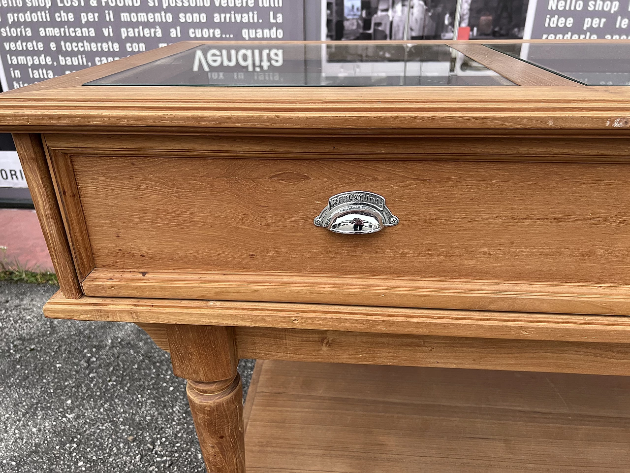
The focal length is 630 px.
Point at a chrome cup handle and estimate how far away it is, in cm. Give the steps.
Location: (356, 214)
Edges: (315, 218), (397, 217)
Apparent span = √((397 - 315)² + (218 - 217)²) = 82 px
Actual span ≈ 8.8 cm
Distance = focal length · actual span / apparent span = 630 · 8.8 / 82 = 67.6 cm
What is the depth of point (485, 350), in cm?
77.1
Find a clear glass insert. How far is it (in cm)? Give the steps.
Location: (312, 67)
Edges: (88, 83), (507, 79)
Apparent span = √((507 - 88)² + (83 - 79)²) = 419 px
Actual span ≈ 56.8 cm
Distance = focal length · actual span / apparent span = 630 · 56.8 / 419 = 85.4 cm
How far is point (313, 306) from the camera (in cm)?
73.7
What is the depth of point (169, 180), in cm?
68.3
